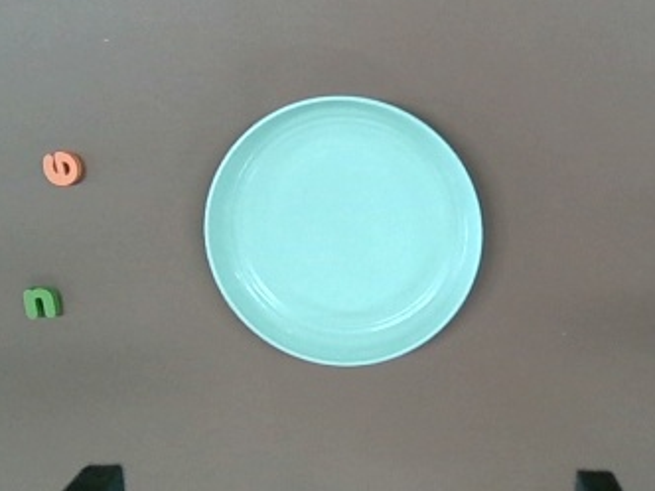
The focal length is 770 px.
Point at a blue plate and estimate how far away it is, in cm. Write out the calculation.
Location: (344, 215)
Edges: (206, 231), (482, 231)
Size in pixels = 482 - 206 = 276 px
Physical size ≈ 19.8 cm
Distance from the camera = focal length × physical size / size in pixels = 770 × 19.8 / 276 = 55.2 cm
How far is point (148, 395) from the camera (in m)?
0.603
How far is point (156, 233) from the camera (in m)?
0.574
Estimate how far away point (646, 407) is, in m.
0.584
